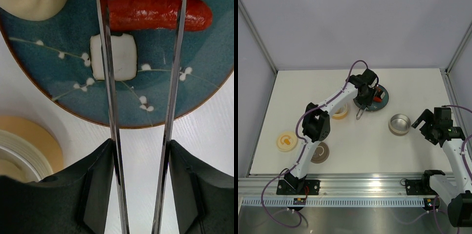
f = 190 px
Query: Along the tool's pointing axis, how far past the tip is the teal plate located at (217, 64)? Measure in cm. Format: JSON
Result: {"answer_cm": 7.6}
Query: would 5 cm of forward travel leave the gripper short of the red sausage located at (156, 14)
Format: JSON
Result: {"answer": true}
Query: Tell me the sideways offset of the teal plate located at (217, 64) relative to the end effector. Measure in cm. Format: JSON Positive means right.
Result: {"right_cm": 7.1}
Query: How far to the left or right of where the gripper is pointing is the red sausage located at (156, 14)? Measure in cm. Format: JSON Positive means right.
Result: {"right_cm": 1.1}
